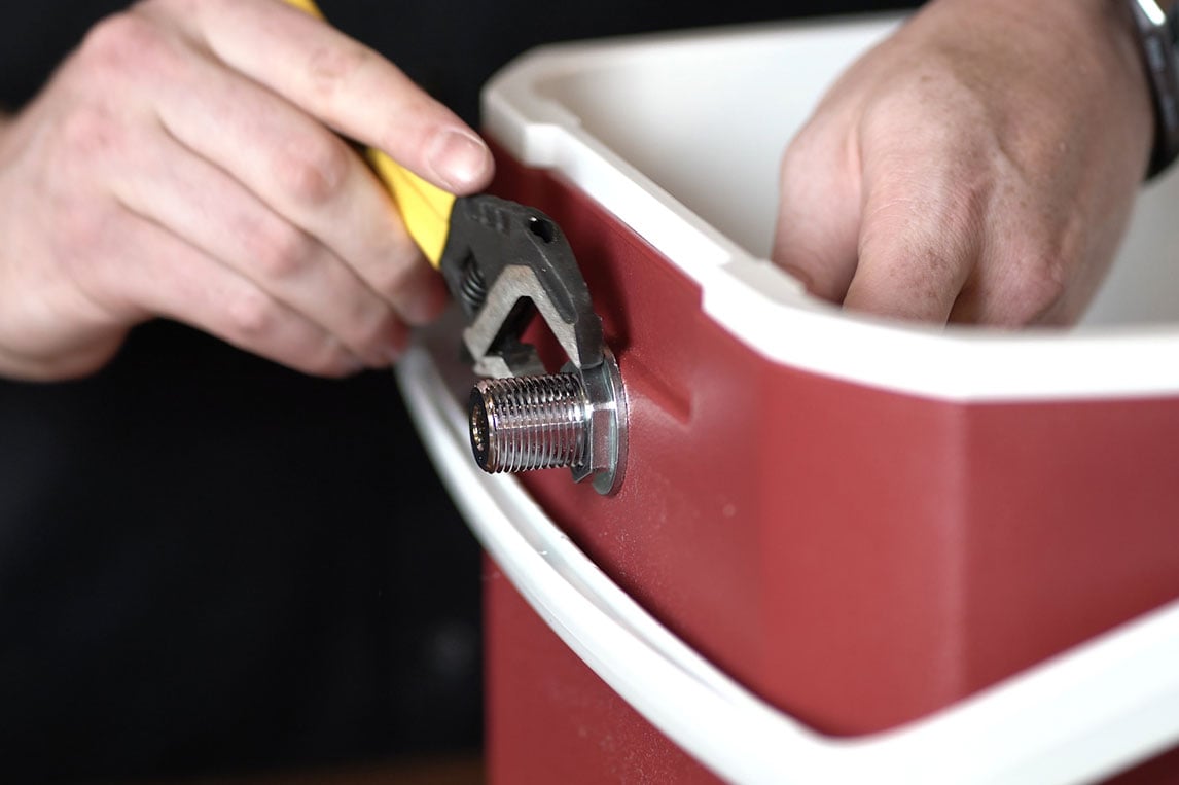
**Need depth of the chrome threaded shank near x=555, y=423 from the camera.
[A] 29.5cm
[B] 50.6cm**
[B]

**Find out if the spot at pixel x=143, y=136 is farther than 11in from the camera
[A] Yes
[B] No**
[A]

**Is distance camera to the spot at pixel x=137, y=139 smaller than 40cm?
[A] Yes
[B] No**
[B]

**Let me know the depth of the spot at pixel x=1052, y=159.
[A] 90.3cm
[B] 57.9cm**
[B]

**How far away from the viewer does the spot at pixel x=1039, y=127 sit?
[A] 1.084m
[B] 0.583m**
[B]

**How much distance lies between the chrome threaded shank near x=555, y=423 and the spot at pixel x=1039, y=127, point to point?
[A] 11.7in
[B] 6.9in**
[B]

